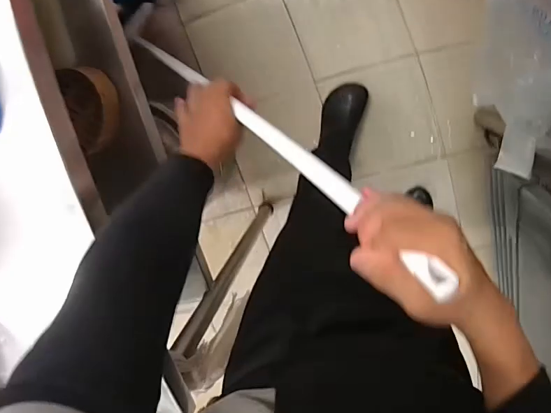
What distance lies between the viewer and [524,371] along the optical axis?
0.293 metres

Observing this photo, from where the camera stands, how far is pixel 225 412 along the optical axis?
11.37 inches

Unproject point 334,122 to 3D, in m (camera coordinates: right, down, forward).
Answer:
(0.162, -0.231, 1.164)

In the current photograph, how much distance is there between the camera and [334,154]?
116.3 cm

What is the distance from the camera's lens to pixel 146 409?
0.732 ft

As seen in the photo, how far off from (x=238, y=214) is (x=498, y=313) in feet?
3.614

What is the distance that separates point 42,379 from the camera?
0.651 ft

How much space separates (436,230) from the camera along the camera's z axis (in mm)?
300

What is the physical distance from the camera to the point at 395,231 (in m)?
0.305

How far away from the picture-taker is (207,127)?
0.519 meters

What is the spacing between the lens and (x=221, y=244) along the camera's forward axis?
1.371m

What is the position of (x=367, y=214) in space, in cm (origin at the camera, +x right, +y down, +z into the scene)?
(7.2, 0.5, 33.2)

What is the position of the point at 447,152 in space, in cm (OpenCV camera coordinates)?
(50.5, -17.0, 119.7)
